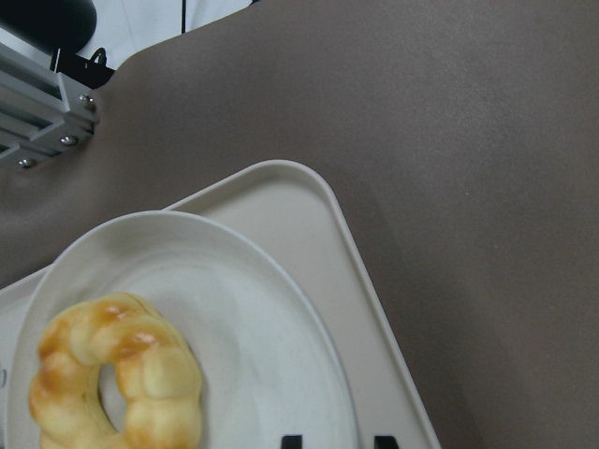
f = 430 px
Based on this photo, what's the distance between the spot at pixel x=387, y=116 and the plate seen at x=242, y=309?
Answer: about 5 inches
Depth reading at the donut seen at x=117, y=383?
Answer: about 7 inches
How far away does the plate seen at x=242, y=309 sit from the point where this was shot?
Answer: about 8 inches
